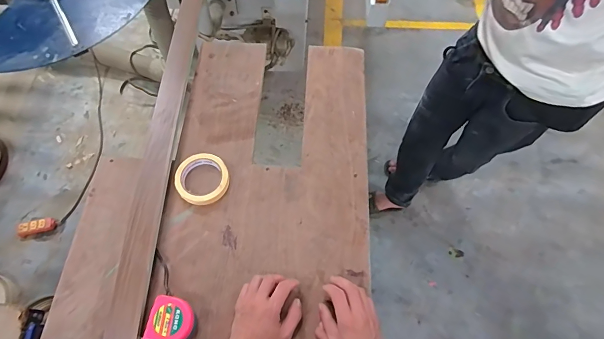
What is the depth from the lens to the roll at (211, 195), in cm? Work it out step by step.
Opposite edges: (174, 179), (229, 179)
True size across the view: about 10.9 cm
Size in pixels = 229 - 174 = 55 px
Focal length: about 370 px
Depth = focal length * true size / size in pixels = 370 * 10.9 / 55 = 73.3 cm
